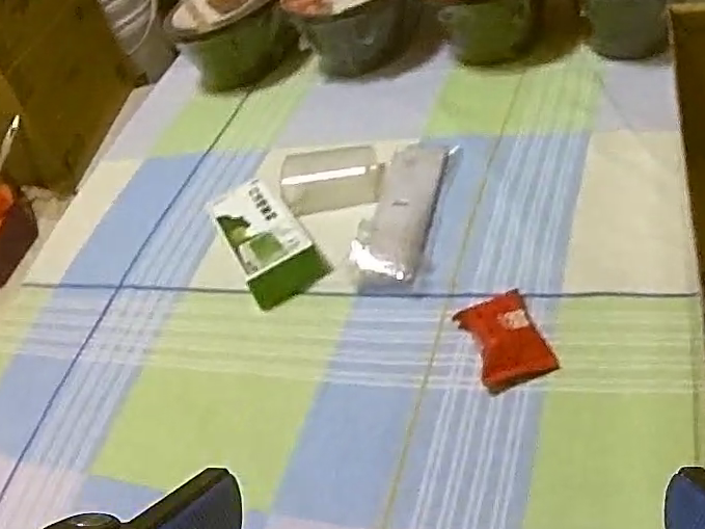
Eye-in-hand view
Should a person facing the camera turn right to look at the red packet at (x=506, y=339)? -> No.
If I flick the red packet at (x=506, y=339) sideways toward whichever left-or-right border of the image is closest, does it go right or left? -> Right.
